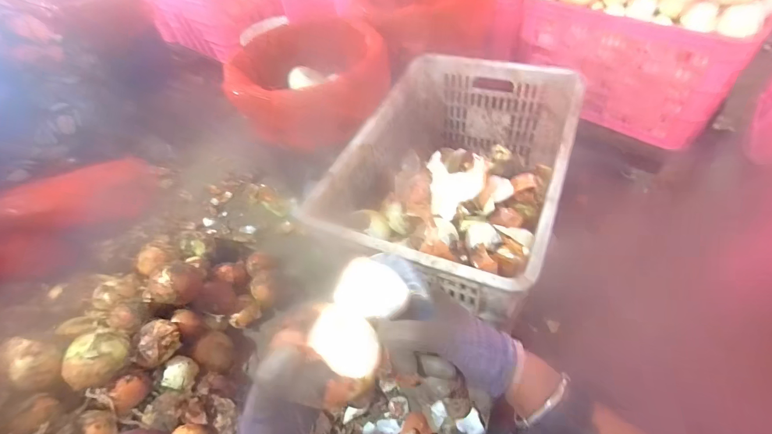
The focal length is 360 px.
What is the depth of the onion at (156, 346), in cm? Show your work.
Edges: (133, 343), (182, 343)
Real span ≈ 9.7 cm
Span in pixels = 182 - 133 = 49 px
Depth = focal length × real span / span in pixels = 360 × 9.7 / 49 = 71.3 cm
